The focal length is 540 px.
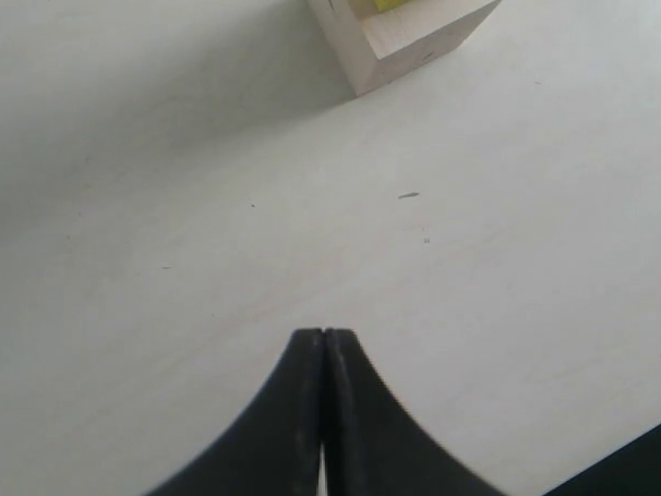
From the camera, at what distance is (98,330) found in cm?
34.2

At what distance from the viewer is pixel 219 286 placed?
1.139 feet

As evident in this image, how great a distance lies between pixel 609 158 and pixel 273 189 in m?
0.23

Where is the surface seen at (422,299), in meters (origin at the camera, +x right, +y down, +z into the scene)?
(0.061, 0.034, 0.358)

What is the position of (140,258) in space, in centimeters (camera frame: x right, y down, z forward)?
(-12.2, 0.7, 34.3)

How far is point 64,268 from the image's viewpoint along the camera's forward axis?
33.9cm

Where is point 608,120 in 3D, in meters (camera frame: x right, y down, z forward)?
(0.187, -0.086, 0.365)

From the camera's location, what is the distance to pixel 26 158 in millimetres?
336

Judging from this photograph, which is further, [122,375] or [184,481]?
[122,375]

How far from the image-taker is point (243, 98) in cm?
34.6

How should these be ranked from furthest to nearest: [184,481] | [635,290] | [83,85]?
1. [635,290]
2. [83,85]
3. [184,481]

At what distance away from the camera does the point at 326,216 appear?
351 millimetres

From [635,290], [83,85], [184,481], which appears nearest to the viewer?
[184,481]

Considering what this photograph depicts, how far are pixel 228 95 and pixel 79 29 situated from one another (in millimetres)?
102

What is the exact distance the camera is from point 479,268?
0.36 m

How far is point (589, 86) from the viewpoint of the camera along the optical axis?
0.36m

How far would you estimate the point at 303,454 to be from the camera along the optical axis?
7.2 cm

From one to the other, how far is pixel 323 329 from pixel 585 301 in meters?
0.18

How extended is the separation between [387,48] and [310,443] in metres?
0.24

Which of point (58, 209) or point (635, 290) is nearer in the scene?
point (58, 209)

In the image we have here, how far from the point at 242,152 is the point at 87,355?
162 mm

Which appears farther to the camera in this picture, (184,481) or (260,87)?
(260,87)

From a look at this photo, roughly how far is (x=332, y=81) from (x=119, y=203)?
0.16 metres
